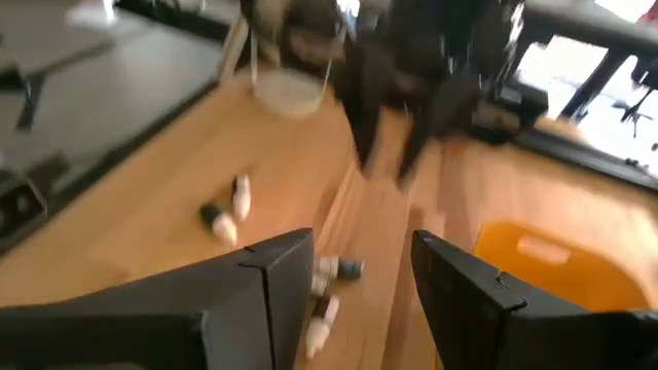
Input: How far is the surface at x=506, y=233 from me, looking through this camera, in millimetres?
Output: Around 309mm
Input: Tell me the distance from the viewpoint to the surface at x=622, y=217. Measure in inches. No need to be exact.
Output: Around 19in
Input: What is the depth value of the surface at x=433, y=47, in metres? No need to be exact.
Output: Around 0.21m
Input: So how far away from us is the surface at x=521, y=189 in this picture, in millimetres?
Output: Around 480mm
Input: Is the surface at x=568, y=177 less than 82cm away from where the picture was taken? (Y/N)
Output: Y
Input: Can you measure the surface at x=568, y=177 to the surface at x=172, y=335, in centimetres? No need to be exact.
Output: Around 63cm
